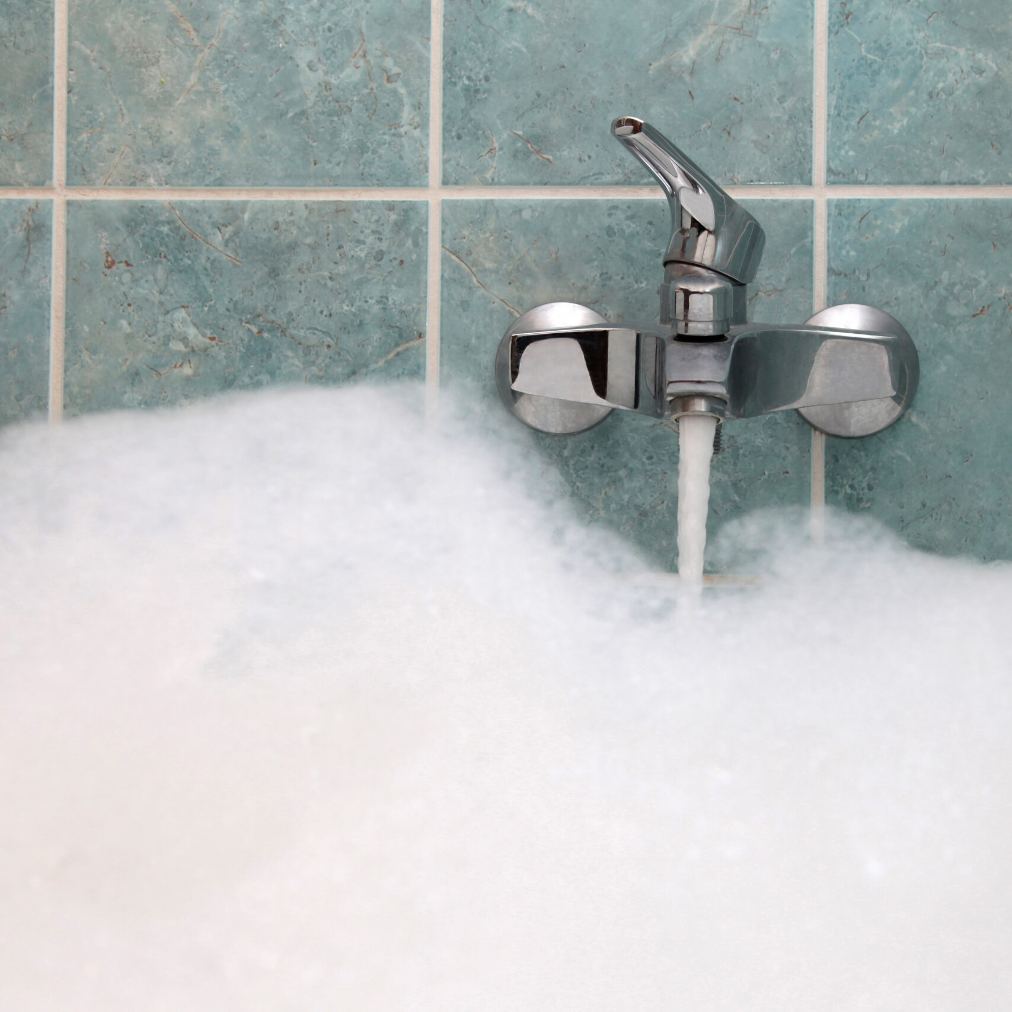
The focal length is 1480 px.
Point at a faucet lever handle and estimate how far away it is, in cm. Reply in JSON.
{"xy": [696, 207], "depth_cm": 70.7}
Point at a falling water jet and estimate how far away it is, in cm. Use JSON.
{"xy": [693, 498], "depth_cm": 75.2}
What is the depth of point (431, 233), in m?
0.797
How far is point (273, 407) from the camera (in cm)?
80.2
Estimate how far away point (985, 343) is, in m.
0.786
